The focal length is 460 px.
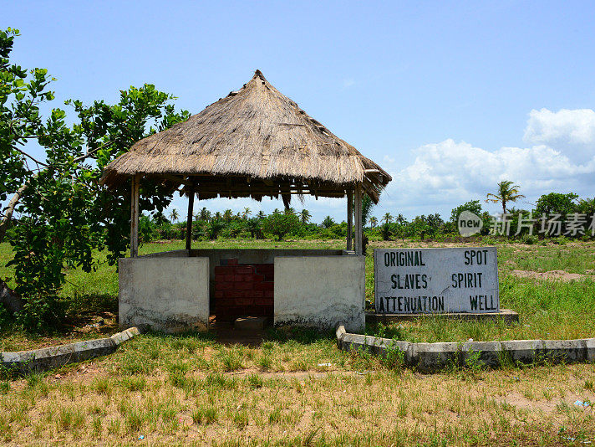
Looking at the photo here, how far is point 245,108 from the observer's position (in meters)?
8.64

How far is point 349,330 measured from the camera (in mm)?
7380

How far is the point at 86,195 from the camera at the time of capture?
8.24 m

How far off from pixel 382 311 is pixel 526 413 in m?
4.02

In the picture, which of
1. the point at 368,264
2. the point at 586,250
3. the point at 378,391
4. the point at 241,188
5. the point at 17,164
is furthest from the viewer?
the point at 586,250

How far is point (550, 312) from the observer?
8169 millimetres

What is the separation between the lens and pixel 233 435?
3898 millimetres

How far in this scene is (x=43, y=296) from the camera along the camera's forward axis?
25.2 ft

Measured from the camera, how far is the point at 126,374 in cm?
552

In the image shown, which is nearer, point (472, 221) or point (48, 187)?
point (48, 187)

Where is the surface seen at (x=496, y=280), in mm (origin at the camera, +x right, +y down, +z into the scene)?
(3551, 1004, 8186)

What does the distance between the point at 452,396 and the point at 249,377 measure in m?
2.16

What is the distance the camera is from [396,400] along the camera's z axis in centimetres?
458

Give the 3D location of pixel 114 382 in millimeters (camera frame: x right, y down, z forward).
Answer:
(-2007, 1742, 5166)

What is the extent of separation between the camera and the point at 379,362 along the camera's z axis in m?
5.70

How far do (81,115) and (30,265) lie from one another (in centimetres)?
351

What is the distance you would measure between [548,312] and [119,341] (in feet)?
23.4

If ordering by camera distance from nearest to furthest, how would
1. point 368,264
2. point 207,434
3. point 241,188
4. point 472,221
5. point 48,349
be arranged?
point 207,434 → point 48,349 → point 241,188 → point 368,264 → point 472,221

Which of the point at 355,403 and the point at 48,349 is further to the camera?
the point at 48,349

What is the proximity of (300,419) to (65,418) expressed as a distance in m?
2.07

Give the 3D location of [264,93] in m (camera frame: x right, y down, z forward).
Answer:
(-0.64, -2.54, 9.11)

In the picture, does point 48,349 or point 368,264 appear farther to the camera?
point 368,264

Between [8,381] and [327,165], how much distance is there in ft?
16.7
